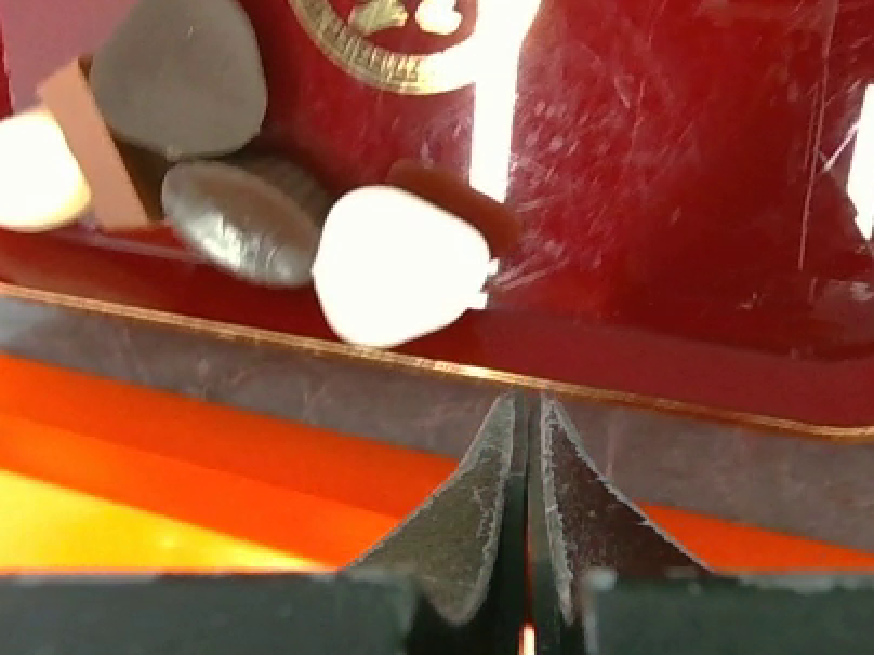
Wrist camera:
**Question:** Compared with 1.5cm, is the chocolate near [249, 212] narrower? Format: JSON
**Answer:** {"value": false}

**Question:** Looking at the picture, is the red tray near [792, 102] down or up from the chocolate near [249, 212]? Just say which. Format: JSON
**Answer:** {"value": "up"}

**Question:** Locate the chocolate near [249, 212] first; is the red tray near [792, 102] on its left or right side in the image? Format: JSON
**Answer:** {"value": "right"}

